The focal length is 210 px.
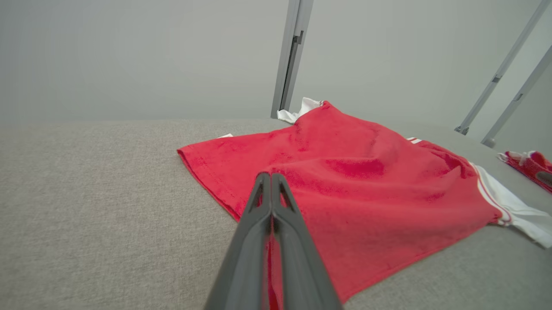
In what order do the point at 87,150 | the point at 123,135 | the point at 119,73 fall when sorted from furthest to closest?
the point at 119,73, the point at 123,135, the point at 87,150

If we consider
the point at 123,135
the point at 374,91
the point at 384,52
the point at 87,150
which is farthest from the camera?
the point at 374,91

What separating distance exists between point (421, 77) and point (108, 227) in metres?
1.026

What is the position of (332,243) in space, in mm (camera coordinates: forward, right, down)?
(178, 48, 66)

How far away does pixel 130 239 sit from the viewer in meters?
0.153

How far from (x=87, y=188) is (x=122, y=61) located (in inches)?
17.64

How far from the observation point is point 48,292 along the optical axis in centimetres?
11.8

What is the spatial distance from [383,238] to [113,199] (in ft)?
0.789

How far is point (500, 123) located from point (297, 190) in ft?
4.262

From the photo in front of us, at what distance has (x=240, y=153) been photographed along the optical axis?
258mm

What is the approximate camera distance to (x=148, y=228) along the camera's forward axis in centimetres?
16.3

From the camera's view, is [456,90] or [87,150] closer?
[87,150]

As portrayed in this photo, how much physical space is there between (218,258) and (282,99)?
2.028 ft

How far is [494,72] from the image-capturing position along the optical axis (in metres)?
0.895

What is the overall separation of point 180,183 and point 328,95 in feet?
2.135

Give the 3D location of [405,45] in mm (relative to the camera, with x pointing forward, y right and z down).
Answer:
(703, 443, -411)

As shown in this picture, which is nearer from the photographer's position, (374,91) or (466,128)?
(374,91)

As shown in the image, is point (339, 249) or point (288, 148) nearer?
point (339, 249)

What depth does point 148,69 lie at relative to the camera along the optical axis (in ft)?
1.692

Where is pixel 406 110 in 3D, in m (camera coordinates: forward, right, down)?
(0.880, 0.550, -0.233)

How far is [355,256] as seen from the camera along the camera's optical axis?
0.175 meters

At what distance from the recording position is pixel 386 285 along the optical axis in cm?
15.8

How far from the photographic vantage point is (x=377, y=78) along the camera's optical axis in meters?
0.748
